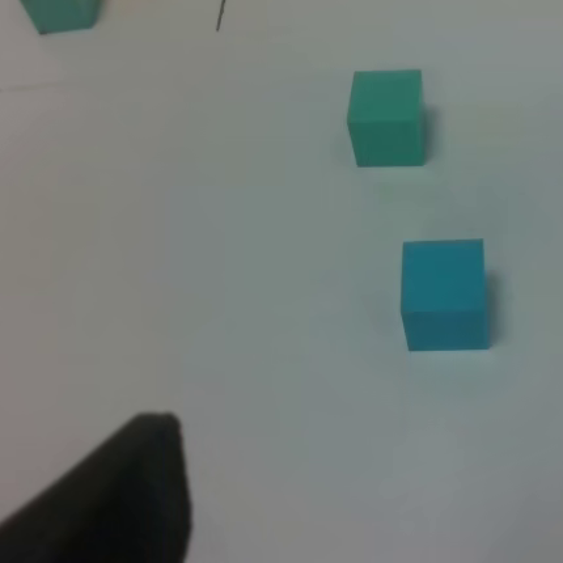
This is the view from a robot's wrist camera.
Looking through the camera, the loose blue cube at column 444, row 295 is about 0.350 m away.
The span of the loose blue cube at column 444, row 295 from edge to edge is 0.039 m.
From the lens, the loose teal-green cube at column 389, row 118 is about 0.423 m away.
